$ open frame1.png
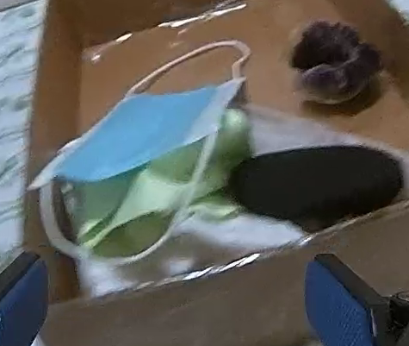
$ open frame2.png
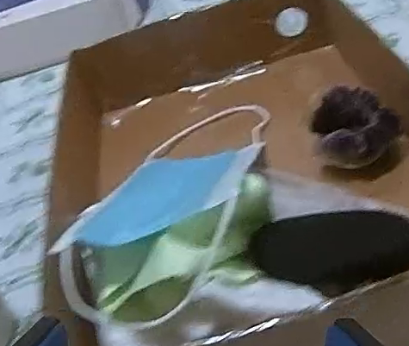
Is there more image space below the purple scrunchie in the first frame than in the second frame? yes
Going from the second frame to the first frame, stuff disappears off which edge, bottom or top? top
